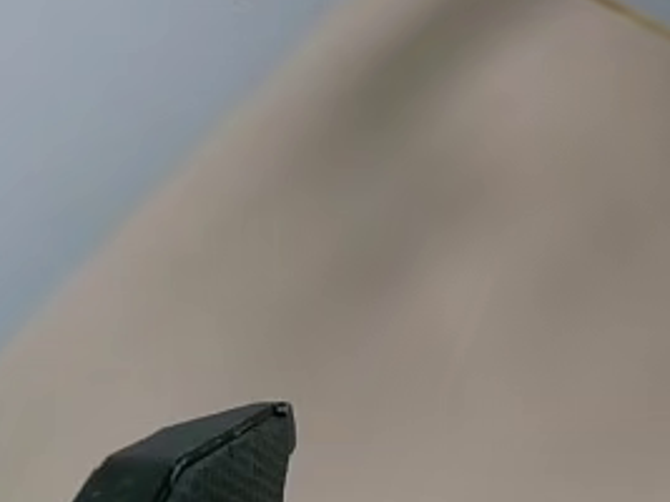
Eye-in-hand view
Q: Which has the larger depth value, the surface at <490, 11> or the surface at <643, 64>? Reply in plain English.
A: Of the surface at <490, 11> and the surface at <643, 64>, the one with the larger depth is the surface at <490, 11>.
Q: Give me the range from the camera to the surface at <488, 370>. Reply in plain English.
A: In camera coordinates, the surface at <488, 370> has a depth of 0.392 metres.
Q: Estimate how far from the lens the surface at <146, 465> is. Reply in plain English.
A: Relative to the camera, the surface at <146, 465> sits at a depth of 0.080 metres.
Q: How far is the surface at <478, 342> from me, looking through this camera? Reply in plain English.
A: In camera coordinates, the surface at <478, 342> has a depth of 0.403 metres.
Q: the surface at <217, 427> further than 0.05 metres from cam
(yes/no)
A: yes
